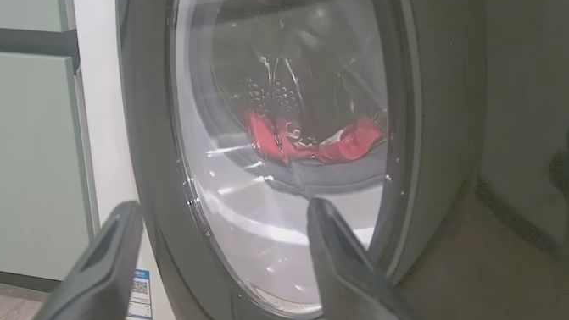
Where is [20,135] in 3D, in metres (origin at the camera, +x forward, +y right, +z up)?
(0.569, -0.381, 0.038)

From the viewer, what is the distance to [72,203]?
0.61 metres

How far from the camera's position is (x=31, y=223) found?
0.63m

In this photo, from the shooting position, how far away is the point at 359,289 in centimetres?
7.6

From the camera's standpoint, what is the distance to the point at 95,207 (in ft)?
2.00

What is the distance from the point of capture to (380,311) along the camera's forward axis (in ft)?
0.24

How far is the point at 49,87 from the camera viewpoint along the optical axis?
537mm

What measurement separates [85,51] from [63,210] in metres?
0.26

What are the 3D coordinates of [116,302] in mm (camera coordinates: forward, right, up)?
(79, -34, -29)

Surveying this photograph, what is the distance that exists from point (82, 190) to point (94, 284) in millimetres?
588

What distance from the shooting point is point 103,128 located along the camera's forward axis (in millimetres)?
541

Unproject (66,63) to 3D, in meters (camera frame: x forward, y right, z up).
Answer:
(0.522, -0.282, 0.126)

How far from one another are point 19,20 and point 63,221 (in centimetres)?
30.3

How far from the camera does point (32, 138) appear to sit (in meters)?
0.57

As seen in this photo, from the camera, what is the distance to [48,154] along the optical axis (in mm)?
579
